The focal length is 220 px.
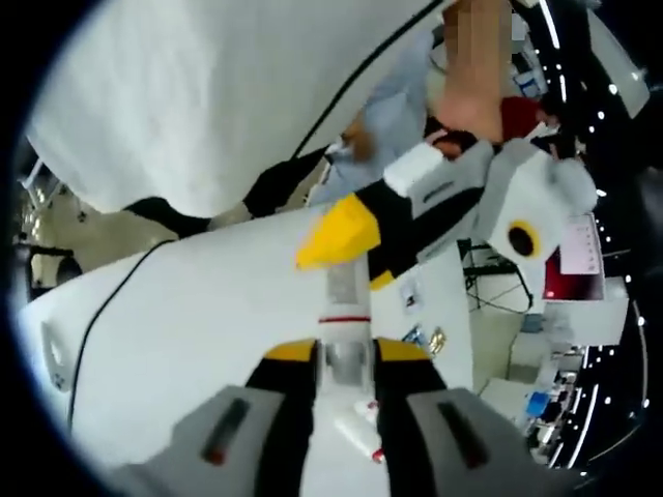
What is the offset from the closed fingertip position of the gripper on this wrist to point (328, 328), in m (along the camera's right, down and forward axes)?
(-0.020, -0.011, -0.022)

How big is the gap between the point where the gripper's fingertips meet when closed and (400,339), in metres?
0.318

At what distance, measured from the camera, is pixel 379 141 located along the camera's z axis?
2.145 ft

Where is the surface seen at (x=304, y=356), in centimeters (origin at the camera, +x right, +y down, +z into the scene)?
(-1.9, 5.2, 8.9)

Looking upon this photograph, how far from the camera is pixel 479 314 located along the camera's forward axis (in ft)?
6.610

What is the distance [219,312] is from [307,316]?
0.431 feet

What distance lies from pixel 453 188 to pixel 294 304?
26.7cm

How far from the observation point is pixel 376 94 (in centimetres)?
58.8

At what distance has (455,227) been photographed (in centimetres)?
14.6

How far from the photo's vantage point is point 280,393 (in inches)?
2.40

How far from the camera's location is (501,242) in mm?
125

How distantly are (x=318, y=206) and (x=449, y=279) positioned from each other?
14.67 inches

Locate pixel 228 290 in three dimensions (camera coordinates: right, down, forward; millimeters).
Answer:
(-159, 65, 261)

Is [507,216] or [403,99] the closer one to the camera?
[507,216]

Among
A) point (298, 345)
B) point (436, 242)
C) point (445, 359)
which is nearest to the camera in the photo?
point (298, 345)

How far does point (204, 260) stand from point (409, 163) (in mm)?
274

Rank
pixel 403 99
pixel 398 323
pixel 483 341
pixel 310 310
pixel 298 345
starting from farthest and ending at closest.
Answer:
1. pixel 483 341
2. pixel 403 99
3. pixel 398 323
4. pixel 310 310
5. pixel 298 345

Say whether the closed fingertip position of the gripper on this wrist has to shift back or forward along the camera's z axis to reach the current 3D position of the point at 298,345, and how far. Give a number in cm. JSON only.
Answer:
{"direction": "back", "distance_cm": 2.9}

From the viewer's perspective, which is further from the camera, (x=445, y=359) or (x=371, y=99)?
(x=371, y=99)

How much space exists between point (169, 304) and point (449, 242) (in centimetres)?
33.5

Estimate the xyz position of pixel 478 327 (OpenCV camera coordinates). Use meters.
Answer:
(1.507, 0.962, 1.995)

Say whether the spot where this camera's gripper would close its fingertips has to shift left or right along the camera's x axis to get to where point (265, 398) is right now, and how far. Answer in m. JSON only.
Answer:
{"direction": "left", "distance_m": 0.038}

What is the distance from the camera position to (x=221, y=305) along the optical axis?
0.253 m

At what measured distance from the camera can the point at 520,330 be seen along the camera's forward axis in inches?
114.38

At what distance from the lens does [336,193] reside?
78.0 centimetres

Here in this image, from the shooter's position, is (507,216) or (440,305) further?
(440,305)

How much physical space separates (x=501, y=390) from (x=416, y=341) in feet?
9.814
